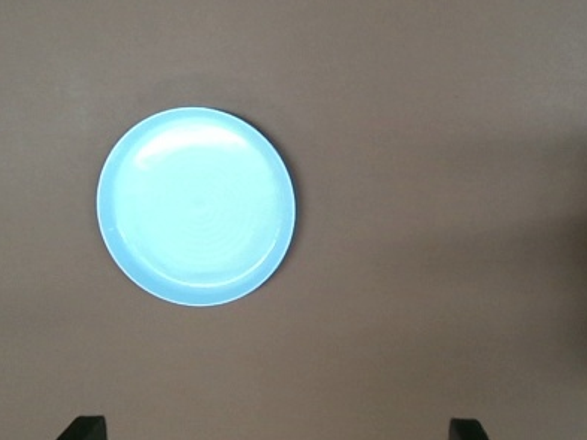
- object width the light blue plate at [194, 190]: 18.5 cm.
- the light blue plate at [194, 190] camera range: 54.2 cm.
